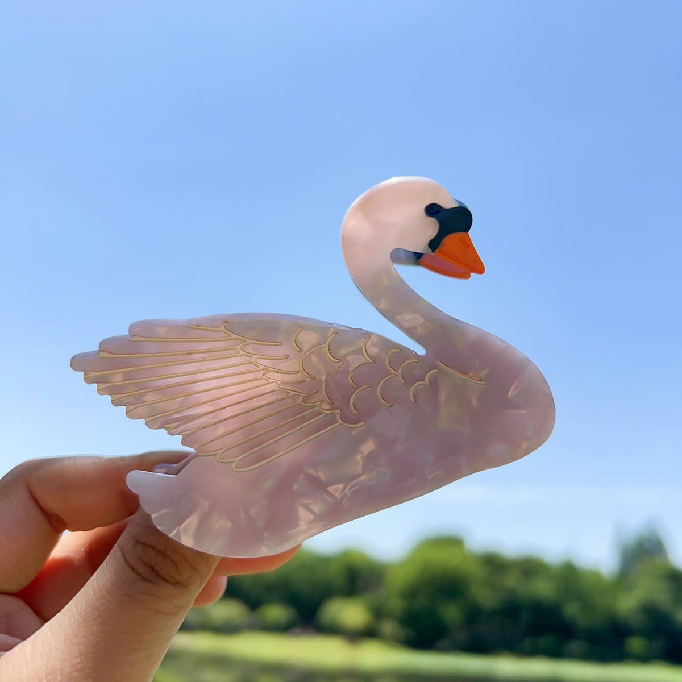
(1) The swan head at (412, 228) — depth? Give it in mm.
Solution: 205 mm.
